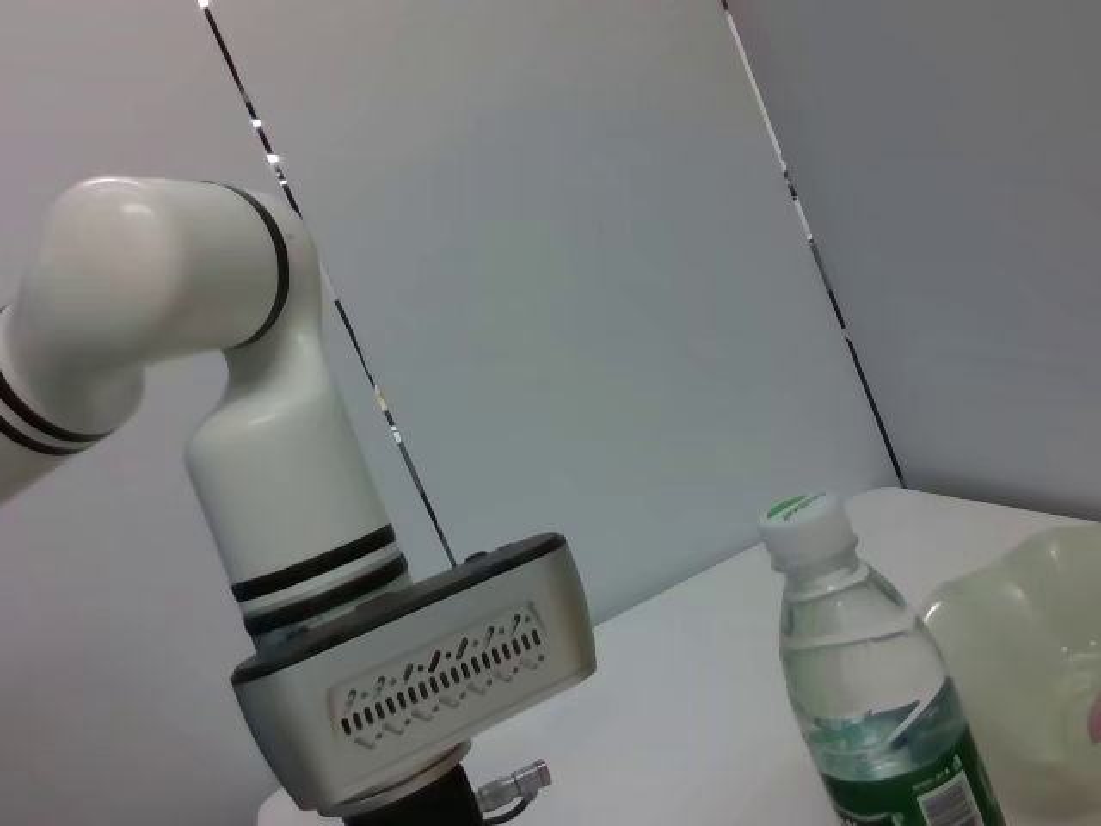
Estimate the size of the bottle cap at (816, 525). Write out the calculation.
Actual span ~ 3.2 cm
Edge pixels: (764, 545), (846, 515)
Span in the image = sqrt((846 - 764)**2 + (545 - 515)**2) = 87 px
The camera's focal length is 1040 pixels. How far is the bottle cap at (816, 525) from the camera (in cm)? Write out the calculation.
Distance = focal length * actual span / span in the image = 1040 * 3.2 / 87 = 38.3 cm
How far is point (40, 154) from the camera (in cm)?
79.5
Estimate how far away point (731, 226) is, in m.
0.918
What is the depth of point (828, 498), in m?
0.387
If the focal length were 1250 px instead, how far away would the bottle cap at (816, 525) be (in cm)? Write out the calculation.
Distance = focal length * actual span / span in the image = 1250 * 3.2 / 87 = 46.0 cm
